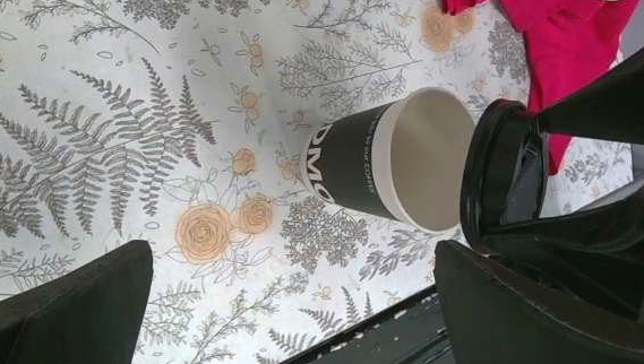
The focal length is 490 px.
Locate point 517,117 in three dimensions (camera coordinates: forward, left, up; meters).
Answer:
(0.259, -0.102, 0.034)

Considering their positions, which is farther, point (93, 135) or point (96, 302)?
point (93, 135)

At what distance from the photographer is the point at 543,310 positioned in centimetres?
9.0

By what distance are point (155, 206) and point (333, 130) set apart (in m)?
0.130

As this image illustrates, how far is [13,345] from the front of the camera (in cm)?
7.4

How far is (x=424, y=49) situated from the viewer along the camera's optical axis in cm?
45.1

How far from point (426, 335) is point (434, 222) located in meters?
0.208

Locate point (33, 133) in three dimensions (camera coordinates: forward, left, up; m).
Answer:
(0.267, 0.164, 0.027)

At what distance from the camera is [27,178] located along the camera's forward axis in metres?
0.266

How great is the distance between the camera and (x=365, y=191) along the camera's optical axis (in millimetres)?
306

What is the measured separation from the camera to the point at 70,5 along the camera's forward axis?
27.7 cm

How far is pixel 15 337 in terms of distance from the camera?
7.6 centimetres

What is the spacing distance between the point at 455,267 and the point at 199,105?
0.783 ft

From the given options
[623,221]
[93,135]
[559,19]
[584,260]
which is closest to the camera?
[623,221]

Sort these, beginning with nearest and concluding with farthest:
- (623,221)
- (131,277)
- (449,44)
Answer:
(131,277), (623,221), (449,44)

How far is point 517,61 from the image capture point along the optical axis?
53.6cm

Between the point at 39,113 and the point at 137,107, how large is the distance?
5.6cm

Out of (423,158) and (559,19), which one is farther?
(559,19)

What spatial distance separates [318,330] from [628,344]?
0.335 meters

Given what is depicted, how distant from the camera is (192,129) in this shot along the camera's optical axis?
323mm

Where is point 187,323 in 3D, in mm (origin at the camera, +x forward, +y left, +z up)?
(323, 91, -96)

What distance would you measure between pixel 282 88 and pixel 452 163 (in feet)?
0.449
